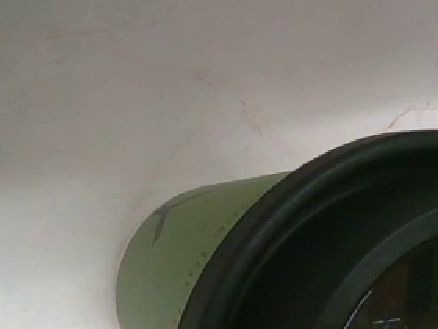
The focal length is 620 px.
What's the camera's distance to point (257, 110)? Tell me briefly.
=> The camera sees point (257, 110) at a depth of 0.211 meters.
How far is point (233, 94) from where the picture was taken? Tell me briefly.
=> The distance from the camera to point (233, 94) is 0.208 meters.
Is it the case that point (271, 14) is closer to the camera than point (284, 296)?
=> no
